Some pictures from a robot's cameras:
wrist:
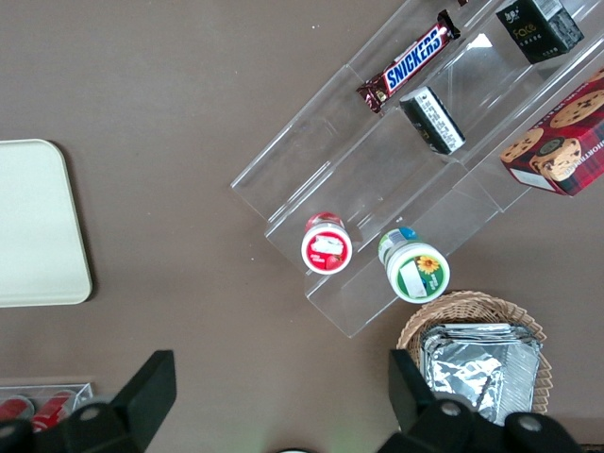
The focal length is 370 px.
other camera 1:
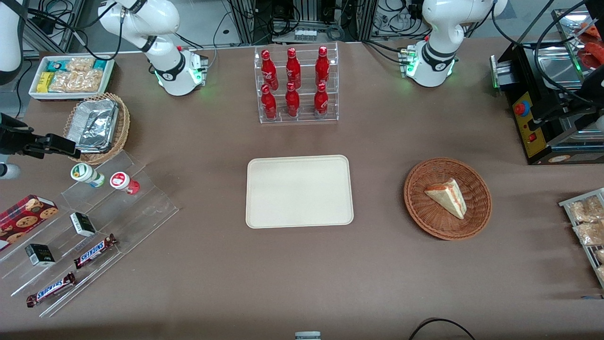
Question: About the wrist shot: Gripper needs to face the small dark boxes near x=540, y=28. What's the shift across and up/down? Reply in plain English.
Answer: 24.3 centimeters to the right and 22.4 centimeters up, roughly.

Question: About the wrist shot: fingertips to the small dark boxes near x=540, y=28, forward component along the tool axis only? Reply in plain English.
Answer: Looks like 23.9 centimeters.

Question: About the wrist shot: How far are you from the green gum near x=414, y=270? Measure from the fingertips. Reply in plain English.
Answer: approx 20.6 centimeters

